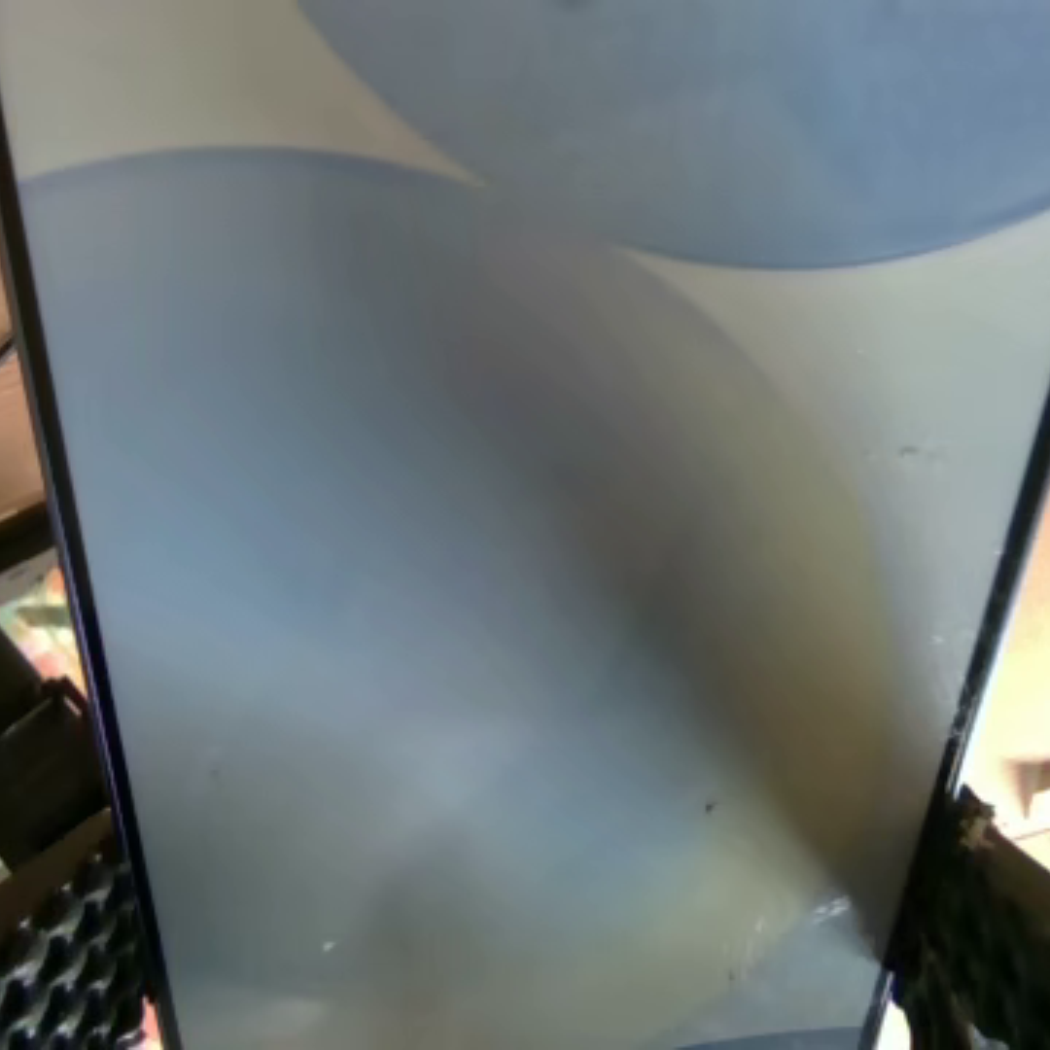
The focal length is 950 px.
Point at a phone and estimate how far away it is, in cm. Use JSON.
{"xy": [558, 304], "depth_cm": 6.6}
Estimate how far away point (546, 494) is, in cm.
7.2
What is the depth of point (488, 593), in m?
0.076
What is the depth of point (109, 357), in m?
0.068
